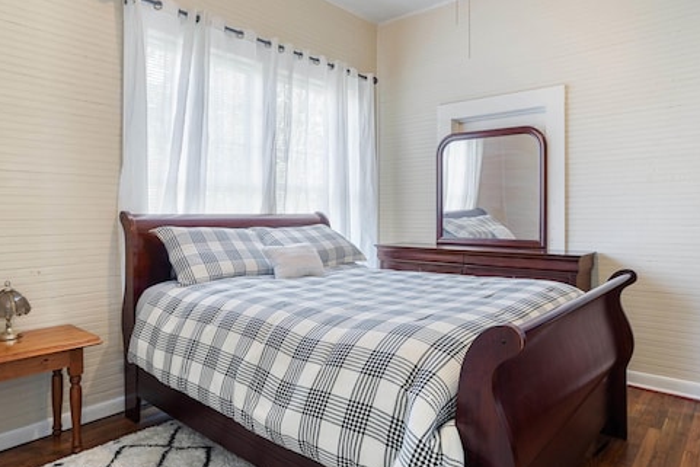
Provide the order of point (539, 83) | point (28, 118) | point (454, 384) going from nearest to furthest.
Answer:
point (454, 384) → point (28, 118) → point (539, 83)

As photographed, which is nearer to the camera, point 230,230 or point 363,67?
point 230,230

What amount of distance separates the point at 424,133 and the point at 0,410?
354cm

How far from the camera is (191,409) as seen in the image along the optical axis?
7.24ft

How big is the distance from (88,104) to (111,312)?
1.17 meters

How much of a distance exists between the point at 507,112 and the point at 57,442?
3.62 metres

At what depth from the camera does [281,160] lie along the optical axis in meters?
3.57

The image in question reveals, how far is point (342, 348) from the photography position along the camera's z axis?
5.10ft

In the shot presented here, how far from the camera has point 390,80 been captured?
449 cm

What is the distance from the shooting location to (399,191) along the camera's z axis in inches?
176

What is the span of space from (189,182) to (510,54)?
8.59ft

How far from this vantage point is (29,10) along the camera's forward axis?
2423 mm

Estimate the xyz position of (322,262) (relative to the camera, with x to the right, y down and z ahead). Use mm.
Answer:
(-179, 194, 3110)

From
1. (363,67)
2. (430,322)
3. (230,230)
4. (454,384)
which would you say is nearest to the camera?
(454,384)

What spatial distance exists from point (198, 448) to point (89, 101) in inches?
76.3

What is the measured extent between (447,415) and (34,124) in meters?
2.44

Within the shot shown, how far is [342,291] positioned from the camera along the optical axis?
92.7 inches

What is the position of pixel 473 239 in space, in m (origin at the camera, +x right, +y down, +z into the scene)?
(1.04, 0.05, 3.89)

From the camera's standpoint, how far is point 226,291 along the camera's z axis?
2.34 metres

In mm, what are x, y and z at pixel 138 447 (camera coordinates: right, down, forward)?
(-1009, 1027, 2277)

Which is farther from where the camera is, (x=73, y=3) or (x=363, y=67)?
(x=363, y=67)

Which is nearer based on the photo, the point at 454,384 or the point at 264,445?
the point at 454,384

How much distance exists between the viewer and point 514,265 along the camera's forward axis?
128 inches
